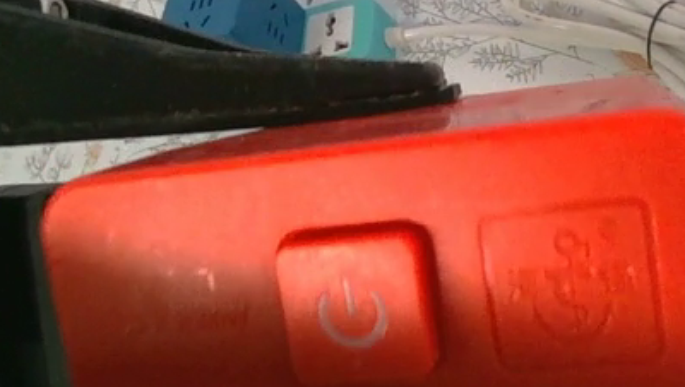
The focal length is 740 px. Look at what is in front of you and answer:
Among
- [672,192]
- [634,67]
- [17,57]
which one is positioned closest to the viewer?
[672,192]

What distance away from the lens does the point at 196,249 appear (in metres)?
0.065

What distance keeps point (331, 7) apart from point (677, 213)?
434mm

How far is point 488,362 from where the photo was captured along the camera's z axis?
6.3 centimetres

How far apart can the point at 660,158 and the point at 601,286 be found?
0.012 meters

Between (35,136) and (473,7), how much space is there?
39.9 centimetres

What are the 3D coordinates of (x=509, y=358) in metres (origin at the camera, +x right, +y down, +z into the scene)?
(0.015, 0.014, 0.063)

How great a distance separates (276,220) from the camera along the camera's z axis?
0.062 m

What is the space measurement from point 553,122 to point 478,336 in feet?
0.063

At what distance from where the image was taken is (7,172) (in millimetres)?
591

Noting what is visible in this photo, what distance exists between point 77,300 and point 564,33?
352mm

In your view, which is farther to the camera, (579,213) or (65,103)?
(65,103)

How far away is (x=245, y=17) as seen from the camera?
0.430 meters

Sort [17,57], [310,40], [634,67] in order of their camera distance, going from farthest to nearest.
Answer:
[310,40]
[634,67]
[17,57]

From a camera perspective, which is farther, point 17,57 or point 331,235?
point 17,57

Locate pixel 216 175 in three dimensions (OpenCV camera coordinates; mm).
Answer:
(-10, -2, 63)

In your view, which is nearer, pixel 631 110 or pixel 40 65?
pixel 631 110

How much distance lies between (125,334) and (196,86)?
0.035 metres

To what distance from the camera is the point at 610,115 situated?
59mm

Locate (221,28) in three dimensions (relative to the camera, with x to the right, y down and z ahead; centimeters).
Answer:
(-6.6, -9.3, 42.5)

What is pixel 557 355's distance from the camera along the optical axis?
0.063 m

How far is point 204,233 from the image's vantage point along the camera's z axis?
0.064m

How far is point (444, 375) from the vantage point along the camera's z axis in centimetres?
6.1
